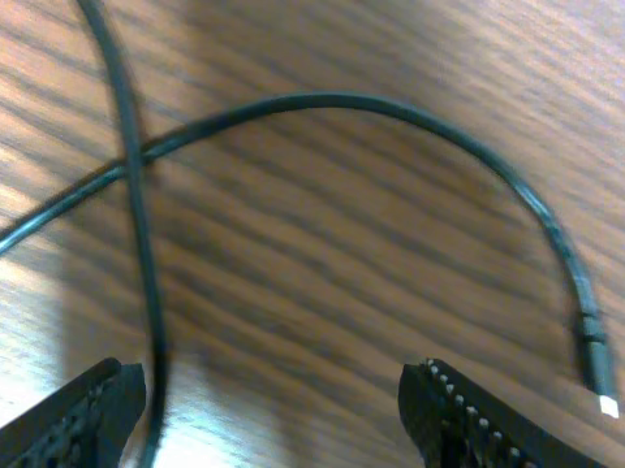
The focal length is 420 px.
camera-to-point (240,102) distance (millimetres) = 115
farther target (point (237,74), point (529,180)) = point (529,180)
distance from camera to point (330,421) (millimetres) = 120
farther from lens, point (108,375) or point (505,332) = point (505,332)
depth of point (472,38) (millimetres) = 133
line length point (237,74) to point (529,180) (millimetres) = 94
